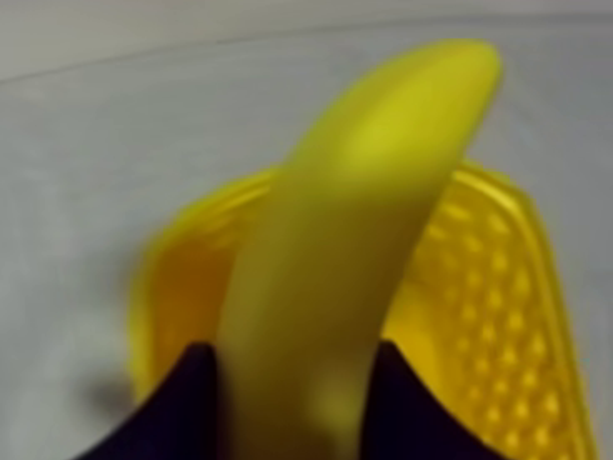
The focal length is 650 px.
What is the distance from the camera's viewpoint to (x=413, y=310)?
1.180 ft

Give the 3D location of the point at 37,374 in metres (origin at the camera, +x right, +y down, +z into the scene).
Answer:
(-0.148, 0.079, 0.329)

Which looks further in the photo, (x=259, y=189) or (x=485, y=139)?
(x=485, y=139)

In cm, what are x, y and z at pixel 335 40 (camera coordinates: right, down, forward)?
(1.9, -12.4, 41.1)

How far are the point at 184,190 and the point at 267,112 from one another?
0.071m

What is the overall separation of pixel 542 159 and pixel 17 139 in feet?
1.098

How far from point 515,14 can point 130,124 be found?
0.280 m

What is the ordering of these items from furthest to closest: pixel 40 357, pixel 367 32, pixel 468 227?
pixel 367 32 > pixel 40 357 > pixel 468 227

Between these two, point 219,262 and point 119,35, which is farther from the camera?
point 119,35

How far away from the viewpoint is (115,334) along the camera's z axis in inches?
13.42

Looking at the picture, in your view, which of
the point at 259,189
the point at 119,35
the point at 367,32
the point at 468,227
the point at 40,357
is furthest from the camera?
the point at 367,32

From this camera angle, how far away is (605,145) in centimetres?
41.4

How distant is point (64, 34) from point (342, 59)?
17.7 centimetres

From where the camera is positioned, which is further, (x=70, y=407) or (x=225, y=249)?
(x=70, y=407)

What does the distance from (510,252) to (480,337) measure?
0.177 feet

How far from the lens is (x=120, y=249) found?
1.167ft

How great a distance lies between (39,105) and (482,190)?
271 mm

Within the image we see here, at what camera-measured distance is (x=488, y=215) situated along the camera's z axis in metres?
0.295

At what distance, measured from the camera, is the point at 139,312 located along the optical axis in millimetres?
239

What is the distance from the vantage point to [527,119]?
1.351 feet

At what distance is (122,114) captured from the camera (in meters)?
0.382

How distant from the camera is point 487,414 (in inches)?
12.53

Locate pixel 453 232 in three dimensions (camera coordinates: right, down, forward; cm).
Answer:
(7.4, 0.1, 31.9)
